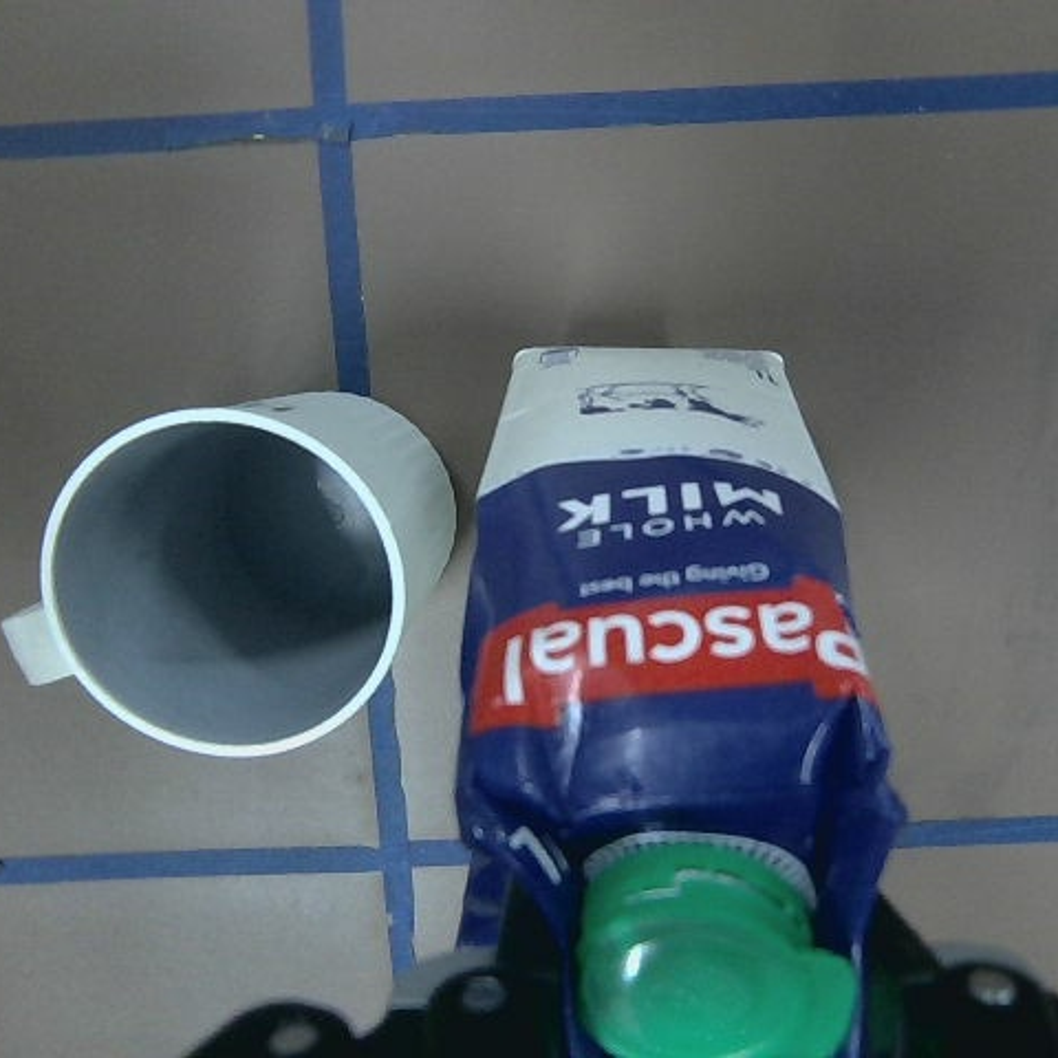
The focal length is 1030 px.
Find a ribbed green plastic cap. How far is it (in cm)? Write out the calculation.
Location: (704, 964)
Edges: (578, 951), (825, 951)
Apparent size = 825 - 578 = 247 px
Real size ≈ 3.0 cm
Distance = focal length * real size / apparent size = 1030 * 3.0 / 247 = 12.5 cm
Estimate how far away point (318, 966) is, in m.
0.364
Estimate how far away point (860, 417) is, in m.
0.322
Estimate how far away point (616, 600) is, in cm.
14.1
